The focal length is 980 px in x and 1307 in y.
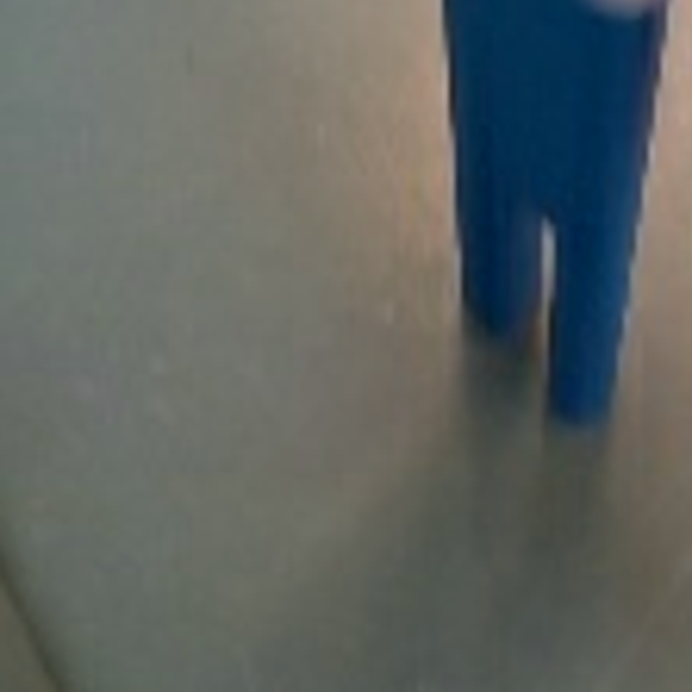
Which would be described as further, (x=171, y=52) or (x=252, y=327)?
(x=171, y=52)

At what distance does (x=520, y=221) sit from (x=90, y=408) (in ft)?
0.34

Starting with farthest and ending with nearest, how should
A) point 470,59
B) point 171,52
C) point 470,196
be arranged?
point 171,52 → point 470,196 → point 470,59

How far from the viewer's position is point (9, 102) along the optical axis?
10.49 inches

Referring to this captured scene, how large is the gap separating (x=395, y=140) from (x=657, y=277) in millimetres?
70

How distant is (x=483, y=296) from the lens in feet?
0.71

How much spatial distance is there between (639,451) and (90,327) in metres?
0.13

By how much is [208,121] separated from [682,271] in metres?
0.12

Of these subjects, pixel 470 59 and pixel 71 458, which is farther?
pixel 71 458

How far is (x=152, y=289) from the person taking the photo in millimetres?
239

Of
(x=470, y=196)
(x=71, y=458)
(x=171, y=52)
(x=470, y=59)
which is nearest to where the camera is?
(x=470, y=59)

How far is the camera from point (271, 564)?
21.1cm

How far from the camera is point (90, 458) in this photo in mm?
225

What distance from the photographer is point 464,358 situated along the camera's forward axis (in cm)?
22.1

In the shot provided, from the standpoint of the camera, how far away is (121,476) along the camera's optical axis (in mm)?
223

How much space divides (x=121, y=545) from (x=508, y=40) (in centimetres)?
11.8

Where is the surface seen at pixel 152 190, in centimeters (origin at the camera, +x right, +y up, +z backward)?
(-4.7, 3.0, -25.0)

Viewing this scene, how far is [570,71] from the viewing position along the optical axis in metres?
0.14

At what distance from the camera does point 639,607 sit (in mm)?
196

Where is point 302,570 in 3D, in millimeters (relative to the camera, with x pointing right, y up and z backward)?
(-8, -34, -210)

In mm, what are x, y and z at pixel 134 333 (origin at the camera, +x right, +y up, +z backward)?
(-48, 3, -235)
